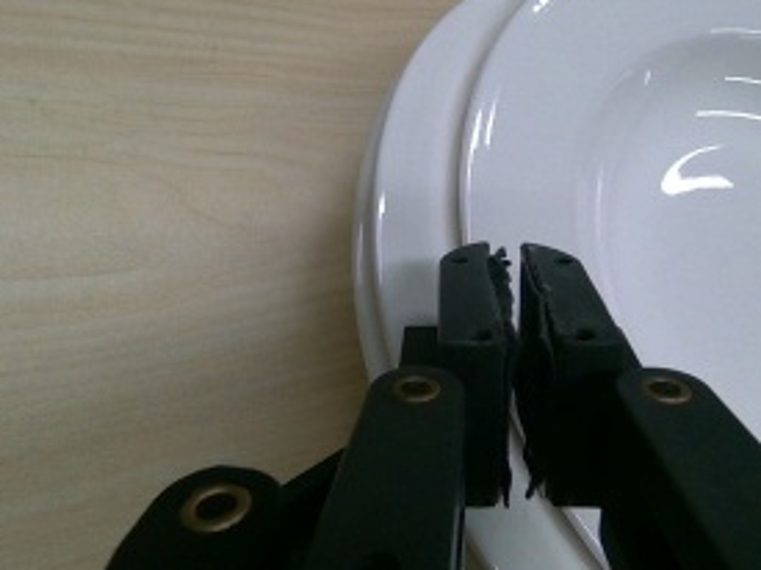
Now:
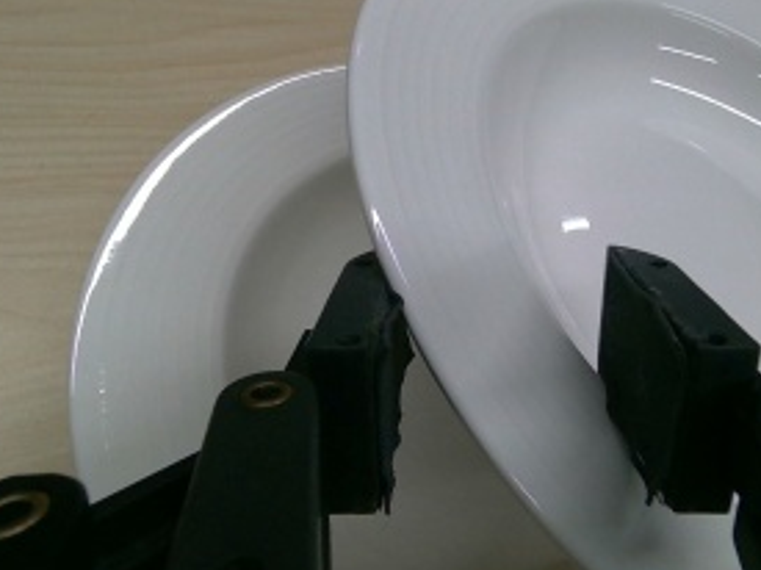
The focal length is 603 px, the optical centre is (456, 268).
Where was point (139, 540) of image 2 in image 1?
on the gripper
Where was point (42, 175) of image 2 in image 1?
[218, 59]
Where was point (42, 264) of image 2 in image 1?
[234, 164]
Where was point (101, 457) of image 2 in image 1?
hidden
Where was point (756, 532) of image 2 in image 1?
on the gripper
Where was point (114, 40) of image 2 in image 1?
out of view
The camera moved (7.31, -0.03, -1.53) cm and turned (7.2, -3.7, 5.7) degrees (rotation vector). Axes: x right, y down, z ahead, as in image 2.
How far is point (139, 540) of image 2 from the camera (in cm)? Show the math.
Match in image 1: it moves with the camera, so can't triangulate
Estimated depth ~ 6.3 cm
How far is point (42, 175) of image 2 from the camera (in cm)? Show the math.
Match in image 1: (218, 59)
Lens distortion: small
With the camera's turn undone = (218, 59) rotated by (-7.2, 3.7, -5.7) degrees = (254, 166)
Parallax in x = 254 - 42 = 212 px
Pixels from centre = 254 - 456 = -202 px
Depth = (focal length * move right - pixels from centre * move ahead) / parallax = (603 * 7.31 - (-202) * (-1.53)) / 212 = (4407.93 - 309.06) / 212 = 4098.87 / 212 = 19.3 cm
